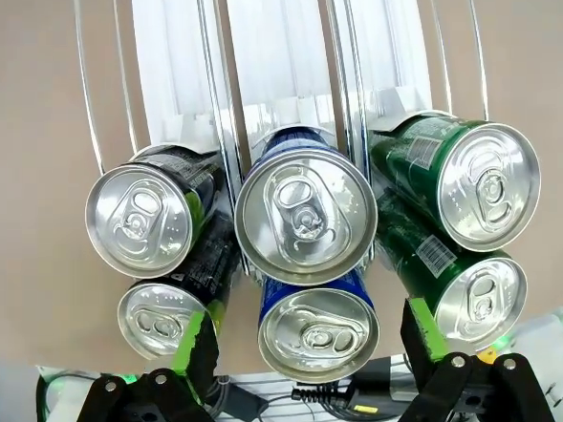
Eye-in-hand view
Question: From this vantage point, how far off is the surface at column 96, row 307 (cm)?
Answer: 30.5 cm.

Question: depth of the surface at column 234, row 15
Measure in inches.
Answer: 8.8 in.

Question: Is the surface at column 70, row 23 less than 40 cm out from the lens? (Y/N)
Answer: Y.

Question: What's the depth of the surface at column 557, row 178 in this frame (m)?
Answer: 0.256 m.

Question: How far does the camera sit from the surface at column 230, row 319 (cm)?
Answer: 30.2 cm.

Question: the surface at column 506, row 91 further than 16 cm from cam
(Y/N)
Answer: Y.

